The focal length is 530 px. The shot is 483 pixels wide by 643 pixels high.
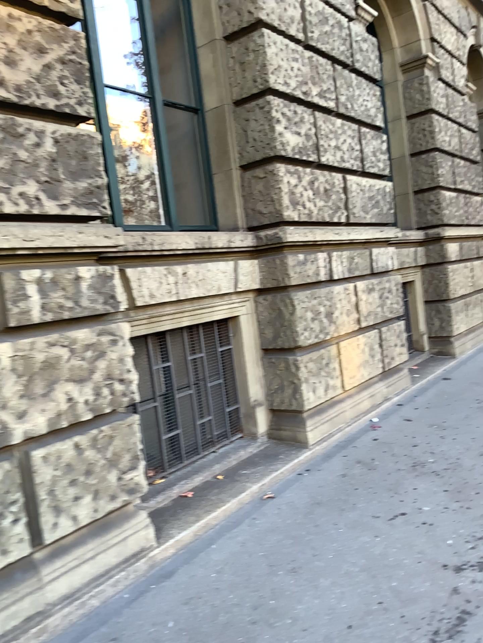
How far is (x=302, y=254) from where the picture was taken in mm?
4473

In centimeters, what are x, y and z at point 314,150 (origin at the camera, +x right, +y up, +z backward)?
(64, 143, -463)

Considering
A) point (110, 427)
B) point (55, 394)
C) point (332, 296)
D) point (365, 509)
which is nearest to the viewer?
point (55, 394)

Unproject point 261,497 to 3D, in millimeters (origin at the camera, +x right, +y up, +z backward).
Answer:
(141, -1216, -3541)

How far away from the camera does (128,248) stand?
309cm

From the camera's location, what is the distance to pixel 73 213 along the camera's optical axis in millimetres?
2674

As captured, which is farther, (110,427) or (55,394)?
(110,427)

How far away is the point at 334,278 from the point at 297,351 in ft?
2.63

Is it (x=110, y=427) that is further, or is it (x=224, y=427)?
(x=224, y=427)

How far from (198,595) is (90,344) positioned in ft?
4.40

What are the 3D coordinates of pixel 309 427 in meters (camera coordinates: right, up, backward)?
(0.57, -0.93, -4.41)

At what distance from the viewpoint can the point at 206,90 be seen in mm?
4332

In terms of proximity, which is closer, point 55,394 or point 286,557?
point 55,394

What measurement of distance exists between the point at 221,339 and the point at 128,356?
1.44 meters

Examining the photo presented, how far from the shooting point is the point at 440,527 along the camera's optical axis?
117 inches

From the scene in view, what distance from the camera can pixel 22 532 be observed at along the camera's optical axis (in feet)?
7.82

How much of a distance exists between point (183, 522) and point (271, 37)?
367 centimetres

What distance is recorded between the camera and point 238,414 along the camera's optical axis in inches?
172

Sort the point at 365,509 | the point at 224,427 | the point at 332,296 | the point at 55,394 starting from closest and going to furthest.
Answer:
the point at 55,394 → the point at 365,509 → the point at 224,427 → the point at 332,296

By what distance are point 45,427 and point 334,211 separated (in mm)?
3273

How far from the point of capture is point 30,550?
7.91 ft

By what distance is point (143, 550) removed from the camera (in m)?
2.88

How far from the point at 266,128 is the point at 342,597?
10.9 ft
